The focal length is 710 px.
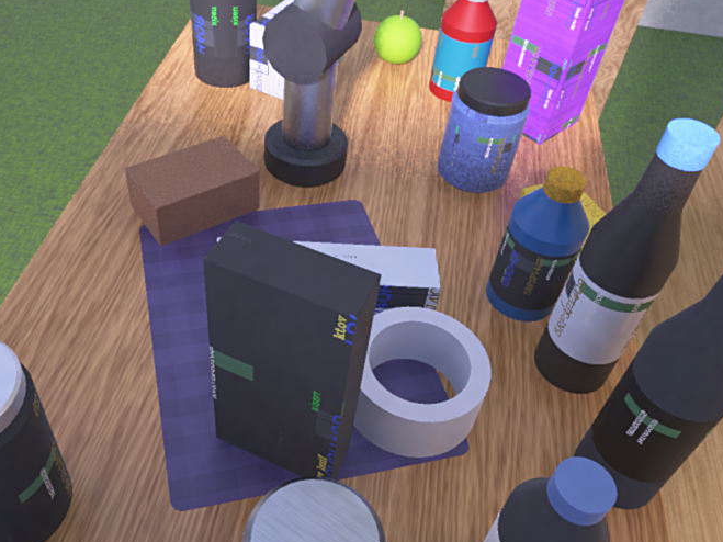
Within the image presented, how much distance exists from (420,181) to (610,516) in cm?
37.8

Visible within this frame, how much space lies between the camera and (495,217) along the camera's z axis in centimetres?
72.7

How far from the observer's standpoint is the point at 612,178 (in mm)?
2388

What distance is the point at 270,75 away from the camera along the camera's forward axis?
823mm

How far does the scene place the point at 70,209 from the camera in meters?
0.670

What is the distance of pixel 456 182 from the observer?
74.1cm

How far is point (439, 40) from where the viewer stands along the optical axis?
0.838 metres

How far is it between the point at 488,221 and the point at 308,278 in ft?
1.240

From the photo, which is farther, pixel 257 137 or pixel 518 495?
pixel 257 137

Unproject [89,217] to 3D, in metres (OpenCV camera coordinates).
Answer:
(-0.260, -0.051, 0.664)

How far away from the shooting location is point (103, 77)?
8.224 feet

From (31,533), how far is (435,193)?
1.601ft

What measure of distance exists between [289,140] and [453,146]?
0.166 metres

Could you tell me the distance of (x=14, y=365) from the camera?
0.376m

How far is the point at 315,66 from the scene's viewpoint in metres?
0.627

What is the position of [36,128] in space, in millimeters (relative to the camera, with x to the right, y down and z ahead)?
(-1063, -466, 2258)

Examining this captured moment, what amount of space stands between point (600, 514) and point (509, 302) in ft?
0.949

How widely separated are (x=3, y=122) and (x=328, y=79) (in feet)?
6.542

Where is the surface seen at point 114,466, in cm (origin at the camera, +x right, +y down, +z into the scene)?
(-17.5, 13.9, 49.2)
